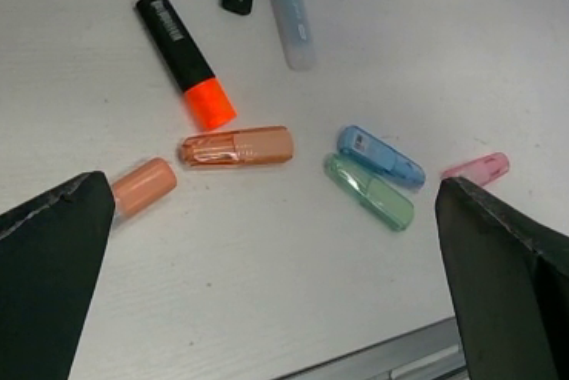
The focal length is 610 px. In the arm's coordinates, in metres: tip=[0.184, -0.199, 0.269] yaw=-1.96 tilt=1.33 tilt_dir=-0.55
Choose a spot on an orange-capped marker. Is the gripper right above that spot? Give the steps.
Orange-capped marker: at (209, 106)
Going straight down, the gripper lands at: (46, 293)
Error right in the picture ~ 0.085 m
Error up in the picture ~ 0.131 m
Picture right, in the arm's axes = (cos(yaw), sin(yaw)) = (cos(-1.96), sin(-1.96)) = (-0.379, -0.925)
Picture up, in the arm's axes = (-sin(yaw), cos(yaw)) = (0.925, -0.379)
Move = error right * picture right + error up * picture up = 0.085 * (-0.379, -0.925) + 0.131 * (0.925, -0.379) = (0.089, -0.128) m
New position = tip + move = (0.184, -0.199) + (0.089, -0.128) = (0.273, -0.327) m
Distance to move = sqrt(0.089**2 + (-0.128)**2) = 0.156 m
Lined up (within 0.02 m)? 0.156 >= 0.02, so no
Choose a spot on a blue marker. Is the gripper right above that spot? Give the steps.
Blue marker: at (357, 145)
Going straight down, the gripper lands at: (46, 293)
Error right in the picture ~ 0.212 m
Error up in the picture ~ 0.127 m
Picture right, in the arm's axes = (cos(yaw), sin(yaw)) = (cos(-1.96), sin(-1.96)) = (-0.379, -0.925)
Picture up, in the arm's axes = (-sin(yaw), cos(yaw)) = (0.925, -0.379)
Move = error right * picture right + error up * picture up = 0.212 * (-0.379, -0.925) + 0.127 * (0.925, -0.379) = (0.037, -0.244) m
New position = tip + move = (0.184, -0.199) + (0.037, -0.244) = (0.221, -0.443) m
Distance to move = sqrt(0.037**2 + (-0.244)**2) = 0.247 m
Lined up (within 0.02 m)? 0.247 >= 0.02, so no
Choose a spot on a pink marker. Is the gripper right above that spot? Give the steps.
Pink marker: at (483, 170)
Going straight down, the gripper lands at: (46, 293)
Error right in the picture ~ 0.354 m
Error up in the picture ~ 0.131 m
Picture right, in the arm's axes = (cos(yaw), sin(yaw)) = (cos(-1.96), sin(-1.96)) = (-0.379, -0.925)
Picture up, in the arm's axes = (-sin(yaw), cos(yaw)) = (0.925, -0.379)
Move = error right * picture right + error up * picture up = 0.354 * (-0.379, -0.925) + 0.131 * (0.925, -0.379) = (-0.013, -0.377) m
New position = tip + move = (0.184, -0.199) + (-0.013, -0.377) = (0.171, -0.576) m
Distance to move = sqrt((-0.013)**2 + (-0.377)**2) = 0.377 m
Lined up (within 0.02 m)? 0.377 >= 0.02, so no
